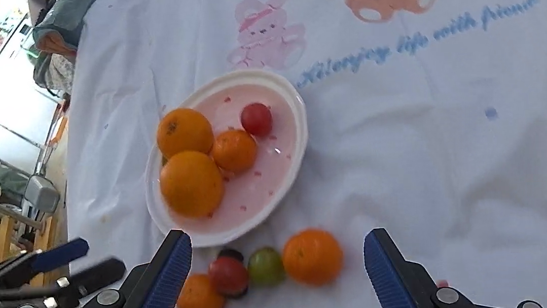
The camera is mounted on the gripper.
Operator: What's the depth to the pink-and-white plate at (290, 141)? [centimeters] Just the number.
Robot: 29.5
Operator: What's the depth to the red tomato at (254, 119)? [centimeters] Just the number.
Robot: 30.7
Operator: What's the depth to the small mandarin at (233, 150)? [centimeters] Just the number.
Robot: 29.1
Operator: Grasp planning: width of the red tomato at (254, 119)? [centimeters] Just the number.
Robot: 3.3
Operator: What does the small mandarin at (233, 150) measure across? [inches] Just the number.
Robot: 1.7
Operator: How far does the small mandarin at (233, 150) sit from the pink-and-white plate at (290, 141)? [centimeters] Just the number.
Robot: 5.4
